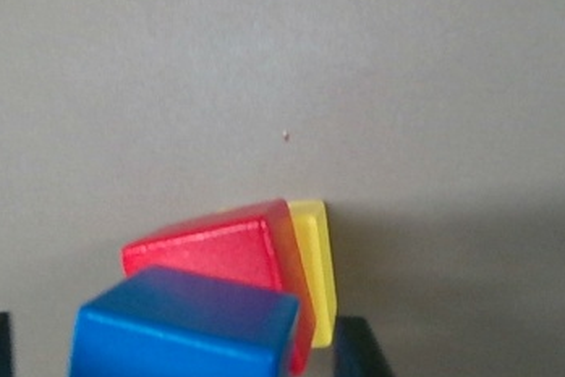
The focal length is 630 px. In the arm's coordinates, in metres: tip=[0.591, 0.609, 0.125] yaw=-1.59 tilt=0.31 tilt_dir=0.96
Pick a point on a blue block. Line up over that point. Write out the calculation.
Blue block: pixel (178, 358)
Going straight down, the gripper lands at: (179, 338)
Gap right in the image ~ 0.008 m
Gap up in the image ~ 0.003 m
Image right, in the arm's axes = (cos(yaw), sin(yaw)) = (cos(-1.59), sin(-1.59)) = (-0.019, -1.000)
Image up, in the arm's axes = (-sin(yaw), cos(yaw)) = (1.000, -0.019)
Move = gap right * image right + gap up * image up = 0.008 * (-0.019, -1.000) + 0.003 * (1.000, -0.019) = (0.003, -0.008) m
Goal = tip + move = (0.591, 0.609) + (0.003, -0.008) = (0.594, 0.601) m
Length of the move = sqrt(0.003**2 + (-0.008)**2) = 0.009 m
Lined up to begin with (within 0.02 m)? 0.009 < 0.02, so yes
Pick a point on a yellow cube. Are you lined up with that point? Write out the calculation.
Yellow cube: pixel (308, 212)
Going straight down, the gripper lands at: (179, 338)
Gap right in the image ~ 0.025 m
Gap up in the image ~ 0.024 m
Image right, in the arm's axes = (cos(yaw), sin(yaw)) = (cos(-1.59), sin(-1.59)) = (-0.019, -1.000)
Image up, in the arm's axes = (-sin(yaw), cos(yaw)) = (1.000, -0.019)
Move = gap right * image right + gap up * image up = 0.025 * (-0.019, -1.000) + 0.024 * (1.000, -0.019) = (0.024, -0.025) m
Goal = tip + move = (0.591, 0.609) + (0.024, -0.025) = (0.615, 0.584) m
Length of the move = sqrt(0.024**2 + (-0.025)**2) = 0.035 m
Lined up (within 0.02 m)? 0.035 >= 0.02, so no
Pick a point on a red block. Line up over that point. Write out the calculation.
Red block: pixel (243, 245)
Going straight down, the gripper lands at: (179, 338)
Gap right in the image ~ 0.012 m
Gap up in the image ~ 0.020 m
Image right, in the arm's axes = (cos(yaw), sin(yaw)) = (cos(-1.59), sin(-1.59)) = (-0.019, -1.000)
Image up, in the arm's axes = (-sin(yaw), cos(yaw)) = (1.000, -0.019)
Move = gap right * image right + gap up * image up = 0.012 * (-0.019, -1.000) + 0.020 * (1.000, -0.019) = (0.020, -0.012) m
Goal = tip + move = (0.591, 0.609) + (0.020, -0.012) = (0.611, 0.597) m
Length of the move = sqrt(0.020**2 + (-0.012)**2) = 0.023 m
Lined up to begin with (within 0.02 m)? 0.023 >= 0.02, so no
